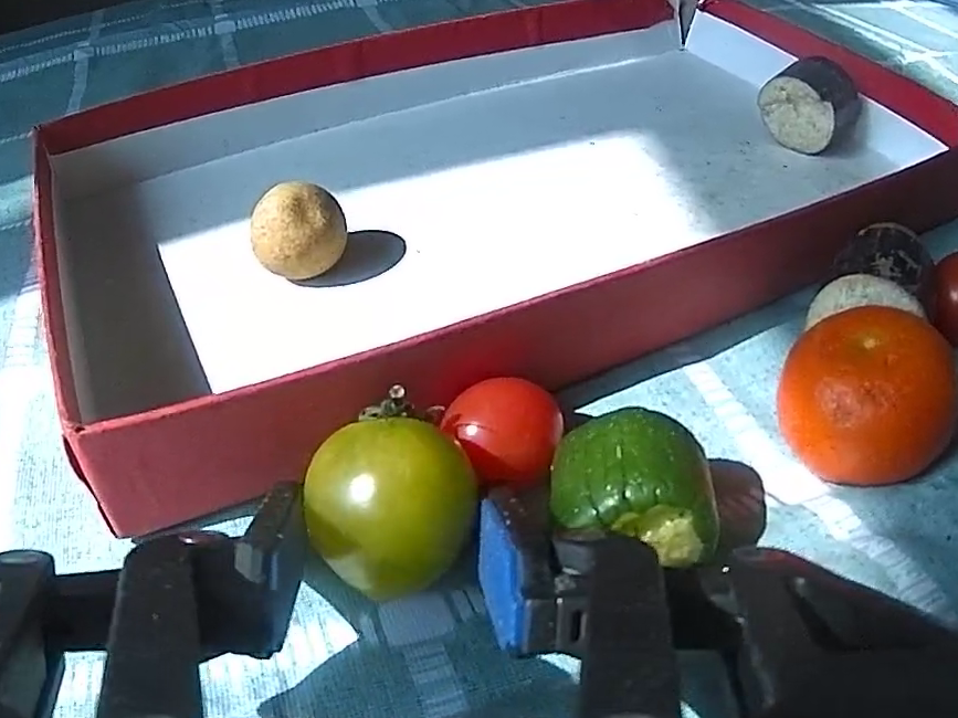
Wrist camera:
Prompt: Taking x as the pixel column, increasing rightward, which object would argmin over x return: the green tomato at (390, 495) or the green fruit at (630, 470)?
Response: The green tomato.

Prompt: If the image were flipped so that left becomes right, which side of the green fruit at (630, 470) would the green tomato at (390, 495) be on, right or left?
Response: Right.

